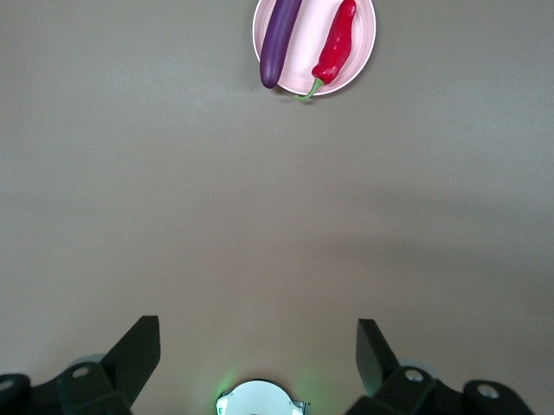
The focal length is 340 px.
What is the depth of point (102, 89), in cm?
60.3
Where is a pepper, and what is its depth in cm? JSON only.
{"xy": [338, 47], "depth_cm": 52.7}
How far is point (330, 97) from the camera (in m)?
0.584
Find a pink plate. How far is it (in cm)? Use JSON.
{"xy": [316, 13], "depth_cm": 55.1}
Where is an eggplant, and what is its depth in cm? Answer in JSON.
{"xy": [268, 60], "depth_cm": 51.8}
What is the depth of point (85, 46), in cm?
58.8
